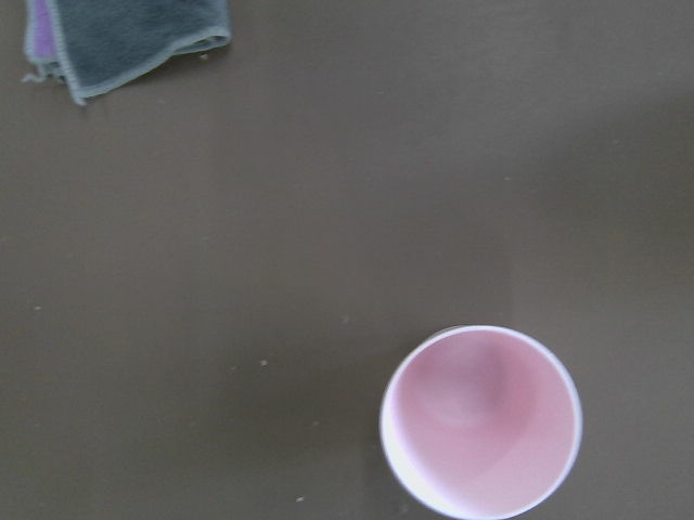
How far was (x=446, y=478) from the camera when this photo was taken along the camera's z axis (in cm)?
22.5

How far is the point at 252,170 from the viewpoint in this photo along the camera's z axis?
0.976 ft

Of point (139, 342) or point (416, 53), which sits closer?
point (416, 53)

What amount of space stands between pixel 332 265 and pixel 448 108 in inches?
4.36

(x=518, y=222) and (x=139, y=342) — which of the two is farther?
(x=139, y=342)

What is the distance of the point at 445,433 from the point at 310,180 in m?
0.161

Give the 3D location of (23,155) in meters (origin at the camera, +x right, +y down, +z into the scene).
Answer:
(-0.207, -0.066, 0.318)

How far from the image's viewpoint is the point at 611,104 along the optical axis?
0.271 m

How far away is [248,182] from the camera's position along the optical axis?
0.977 ft

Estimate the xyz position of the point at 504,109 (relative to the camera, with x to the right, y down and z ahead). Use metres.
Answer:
(0.087, -0.082, 0.278)

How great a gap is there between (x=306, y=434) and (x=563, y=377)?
0.150 metres

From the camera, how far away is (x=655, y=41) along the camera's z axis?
0.879 ft

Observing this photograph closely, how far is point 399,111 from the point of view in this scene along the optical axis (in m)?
0.286

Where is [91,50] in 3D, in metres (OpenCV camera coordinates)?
(-0.157, -0.127, 0.305)

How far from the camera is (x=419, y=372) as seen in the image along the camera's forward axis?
0.280m

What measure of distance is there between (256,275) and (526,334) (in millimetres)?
157

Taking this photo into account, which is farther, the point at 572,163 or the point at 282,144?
the point at 282,144

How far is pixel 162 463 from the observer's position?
0.303 metres

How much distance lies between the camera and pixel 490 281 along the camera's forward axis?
278 millimetres

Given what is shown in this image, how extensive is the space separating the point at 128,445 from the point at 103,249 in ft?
0.398

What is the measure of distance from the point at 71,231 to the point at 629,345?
1.092ft
